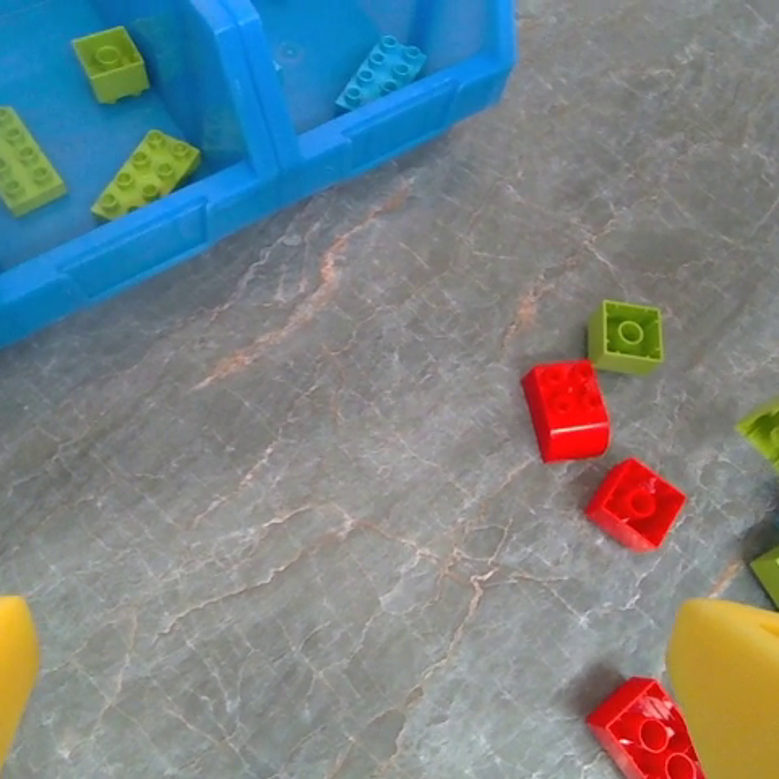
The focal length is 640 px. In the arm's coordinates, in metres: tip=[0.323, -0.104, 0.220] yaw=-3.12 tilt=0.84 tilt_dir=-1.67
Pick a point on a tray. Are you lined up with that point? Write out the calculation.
Tray: at (367, 143)
Where the gripper would land, going straight down: (294, 639)
Error right in the image ≈ 0.031 m
Error up in the image ≈ 0.244 m
Image right, in the arm's axes = (cos(yaw), sin(yaw)) = (cos(-3.12), sin(-3.12)) = (-1.000, -0.022)
Image up, in the arm's axes = (-sin(yaw), cos(yaw)) = (0.022, -1.000)
Move = error right × image right + error up × image up = 0.031 × (-1.000, -0.022) + 0.244 × (0.022, -1.000) = (-0.026, -0.245) m
Goal = tip + move = (0.323, -0.104) + (-0.026, -0.245) = (0.297, -0.349) m
Length of the move = √((-0.026)² + (-0.245)²) = 0.246 m
Lined up (within 0.02 m)? 0.246 ≥ 0.02, so no
